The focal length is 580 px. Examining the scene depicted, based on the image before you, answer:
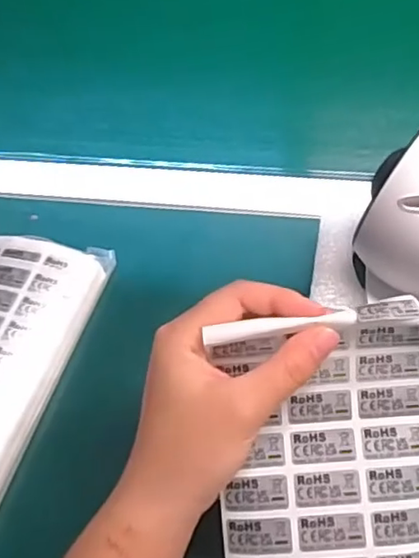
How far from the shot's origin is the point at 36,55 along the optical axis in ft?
3.535

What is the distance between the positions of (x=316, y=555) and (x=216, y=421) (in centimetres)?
8.3

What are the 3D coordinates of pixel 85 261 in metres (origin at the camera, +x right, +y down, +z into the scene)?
(-0.091, -0.014, 0.434)

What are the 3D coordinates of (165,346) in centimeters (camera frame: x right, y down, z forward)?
(-2.0, 3.1, 28.3)

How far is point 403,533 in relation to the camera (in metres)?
0.282

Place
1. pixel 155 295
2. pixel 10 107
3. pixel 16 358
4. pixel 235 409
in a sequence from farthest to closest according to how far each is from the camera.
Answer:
pixel 10 107, pixel 155 295, pixel 16 358, pixel 235 409

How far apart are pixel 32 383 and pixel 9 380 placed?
0.047 ft

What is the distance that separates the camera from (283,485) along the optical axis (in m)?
0.290

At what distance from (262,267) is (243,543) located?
0.742ft

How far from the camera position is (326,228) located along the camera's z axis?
0.406 metres

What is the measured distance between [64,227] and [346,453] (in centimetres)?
29.1

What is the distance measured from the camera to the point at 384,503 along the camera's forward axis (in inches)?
11.19

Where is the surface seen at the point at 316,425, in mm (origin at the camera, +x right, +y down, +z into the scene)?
(54, 72, 293)

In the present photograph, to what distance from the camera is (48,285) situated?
41.8 centimetres

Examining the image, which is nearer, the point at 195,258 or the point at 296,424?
the point at 296,424

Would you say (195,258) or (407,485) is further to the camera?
(195,258)

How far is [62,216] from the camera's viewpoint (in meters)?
0.479

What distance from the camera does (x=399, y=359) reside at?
0.283 meters

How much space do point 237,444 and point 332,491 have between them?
60 millimetres

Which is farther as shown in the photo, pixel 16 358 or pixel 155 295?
pixel 155 295

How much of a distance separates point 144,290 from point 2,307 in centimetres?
10.1

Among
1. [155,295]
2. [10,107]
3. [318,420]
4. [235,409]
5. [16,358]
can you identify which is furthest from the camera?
[10,107]

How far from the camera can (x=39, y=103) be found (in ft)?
3.816
